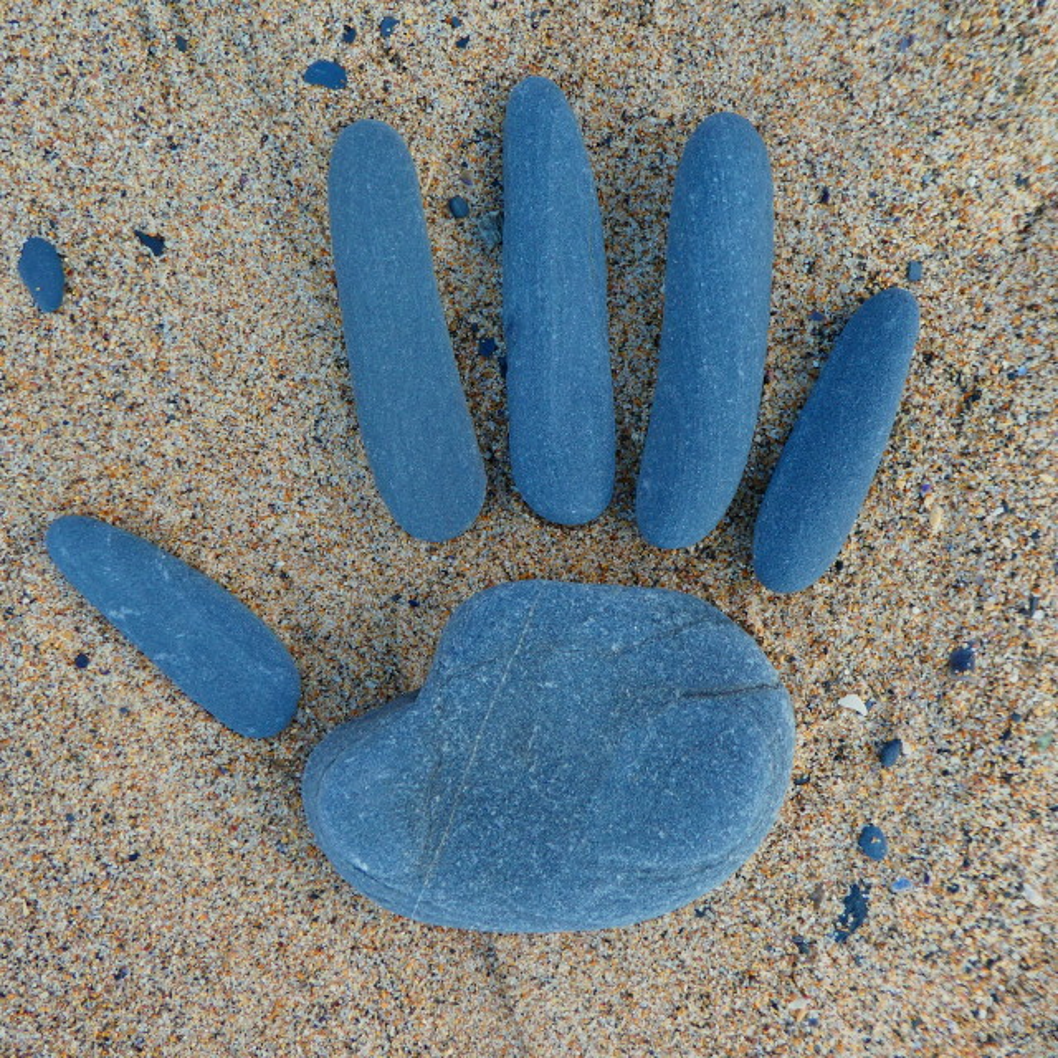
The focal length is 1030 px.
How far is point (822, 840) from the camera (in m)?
0.233
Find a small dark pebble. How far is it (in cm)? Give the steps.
Location: (42, 273)
Edges: (33, 237), (53, 311)
Size in pixels = sqrt((53 - 33)^2 + (311 - 237)^2) = 77 px
True size ≈ 1.6 cm
Depth = focal length * true size / size in pixels = 1030 * 1.6 / 77 = 21.4 cm
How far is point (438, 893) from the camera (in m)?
0.212
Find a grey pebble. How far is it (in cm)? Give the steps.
Location: (561, 762)
Edges: (316, 832), (789, 700)
Size in pixels = sqrt((789 - 316)^2 + (832 - 700)^2) = 491 px
True size ≈ 10.1 cm
Depth = focal length * true size / size in pixels = 1030 * 10.1 / 491 = 21.2 cm
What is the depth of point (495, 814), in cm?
21.1
